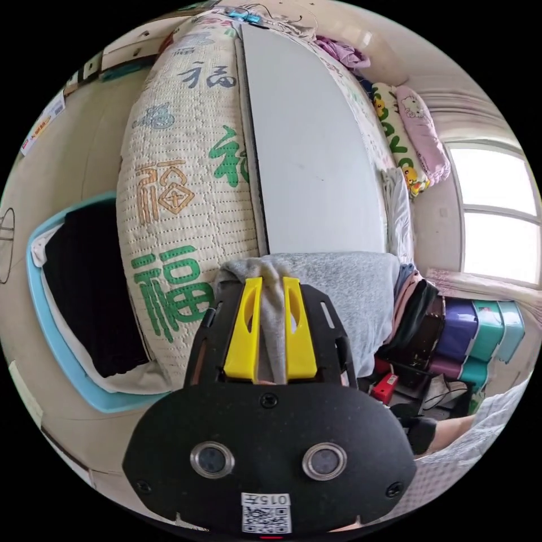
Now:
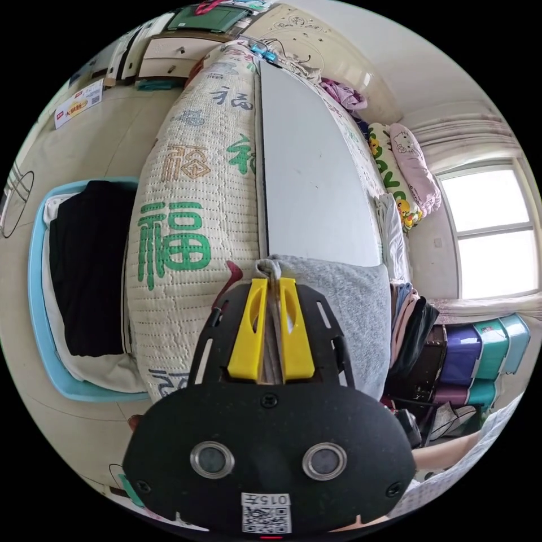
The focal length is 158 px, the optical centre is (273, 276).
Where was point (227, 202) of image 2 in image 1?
[221, 233]
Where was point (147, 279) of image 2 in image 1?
[164, 333]
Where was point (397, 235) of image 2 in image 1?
[404, 212]
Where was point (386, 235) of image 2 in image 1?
[392, 213]
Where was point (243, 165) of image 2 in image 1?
[232, 173]
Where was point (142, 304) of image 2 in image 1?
[167, 352]
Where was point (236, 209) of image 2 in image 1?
[233, 237]
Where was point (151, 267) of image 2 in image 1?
[164, 323]
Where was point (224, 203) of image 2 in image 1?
[219, 234]
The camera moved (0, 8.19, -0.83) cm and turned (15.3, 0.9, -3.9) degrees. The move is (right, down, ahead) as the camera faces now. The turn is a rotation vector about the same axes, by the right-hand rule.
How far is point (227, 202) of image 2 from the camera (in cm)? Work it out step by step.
Same point in image 1: (221, 233)
Lens distortion: too large to triangulate
Estimated depth ≈ 17.1 cm
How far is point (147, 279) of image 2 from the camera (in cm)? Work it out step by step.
Same point in image 1: (164, 333)
Lens distortion: too large to triangulate
Estimated depth ≈ 12.1 cm
